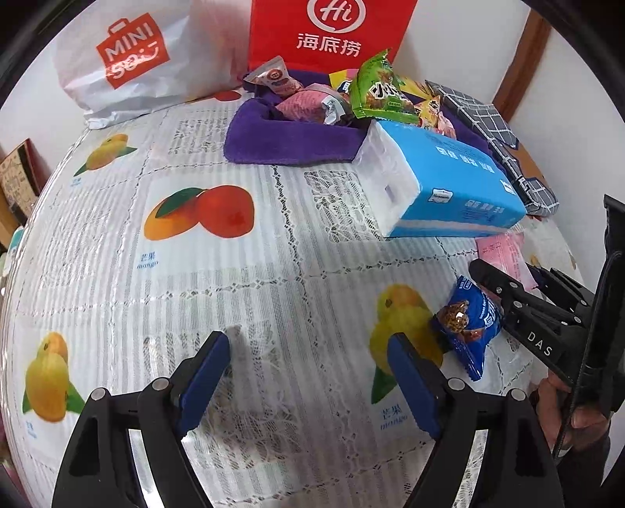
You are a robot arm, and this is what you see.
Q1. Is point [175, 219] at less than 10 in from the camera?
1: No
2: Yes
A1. 2: Yes

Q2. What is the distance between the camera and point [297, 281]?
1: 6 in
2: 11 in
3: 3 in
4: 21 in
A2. 1: 6 in

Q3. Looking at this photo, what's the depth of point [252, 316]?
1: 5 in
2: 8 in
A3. 1: 5 in

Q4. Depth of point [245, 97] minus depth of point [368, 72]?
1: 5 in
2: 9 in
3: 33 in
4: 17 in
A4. 1: 5 in

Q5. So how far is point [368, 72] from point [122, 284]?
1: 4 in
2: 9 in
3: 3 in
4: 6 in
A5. 2: 9 in

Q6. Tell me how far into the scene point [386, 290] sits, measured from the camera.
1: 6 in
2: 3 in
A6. 1: 6 in

